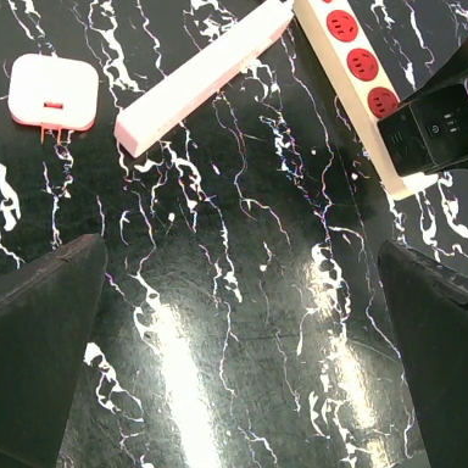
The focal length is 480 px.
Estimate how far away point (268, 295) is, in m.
0.409
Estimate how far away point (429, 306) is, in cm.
11.1
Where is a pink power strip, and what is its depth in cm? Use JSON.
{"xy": [167, 105], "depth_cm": 37.6}
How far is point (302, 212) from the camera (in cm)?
44.2
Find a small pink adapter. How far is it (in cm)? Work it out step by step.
Pixel: (54, 90)
Edges: (48, 128), (58, 58)
Size in pixels = √((58 − 48)² + (128 − 58)²) = 71 px
True size ≈ 5.8 cm
Depth = focal length × true size / size in pixels = 480 × 5.8 / 71 = 39.2 cm
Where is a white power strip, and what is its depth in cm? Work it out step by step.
Pixel: (360, 81)
Edges: (338, 94), (384, 70)
Size in pixels = √((384 − 338)² + (94 − 70)²) = 52 px
True size ≈ 5.3 cm
Depth = focal length × true size / size in pixels = 480 × 5.3 / 52 = 48.9 cm
